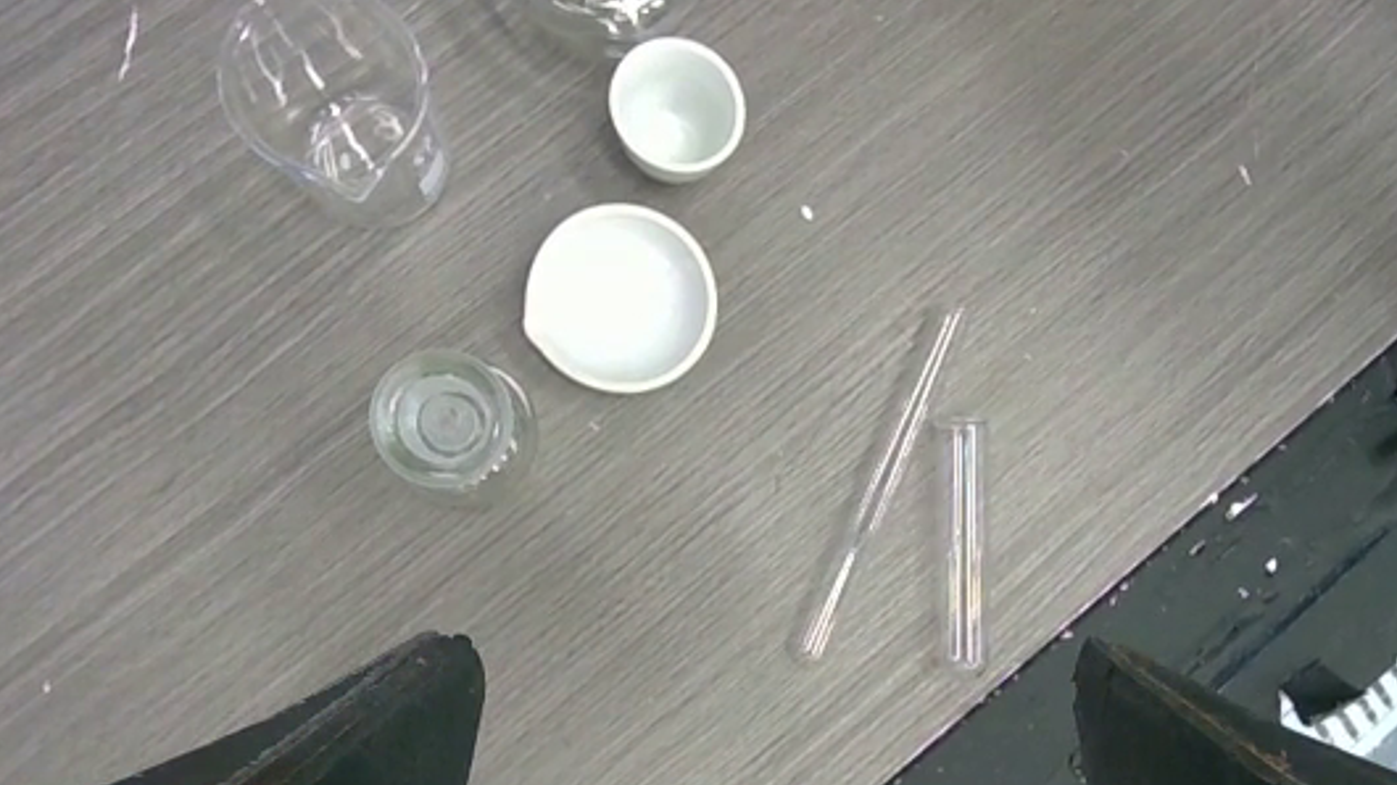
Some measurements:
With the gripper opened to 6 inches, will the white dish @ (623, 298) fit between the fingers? yes
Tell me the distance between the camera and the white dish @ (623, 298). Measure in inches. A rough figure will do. 14 inches
